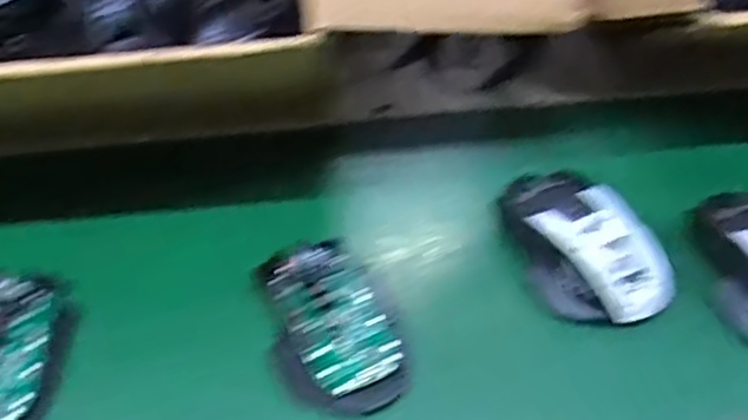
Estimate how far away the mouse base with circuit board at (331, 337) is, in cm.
42.7
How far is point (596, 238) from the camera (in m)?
0.43
